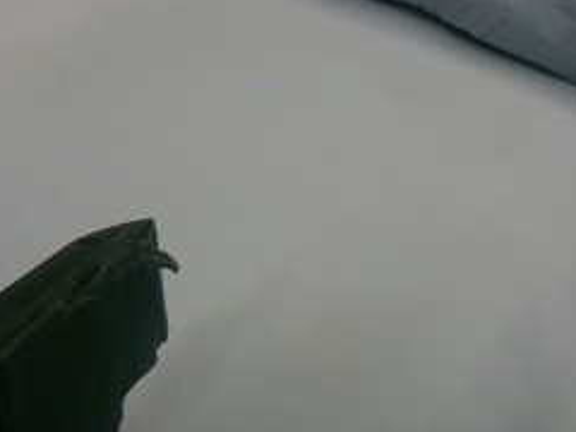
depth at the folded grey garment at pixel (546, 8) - 24 centimetres
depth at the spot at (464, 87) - 25 centimetres
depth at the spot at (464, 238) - 19 centimetres
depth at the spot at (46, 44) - 30 centimetres
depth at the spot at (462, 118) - 23 centimetres
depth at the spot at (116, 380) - 8 centimetres
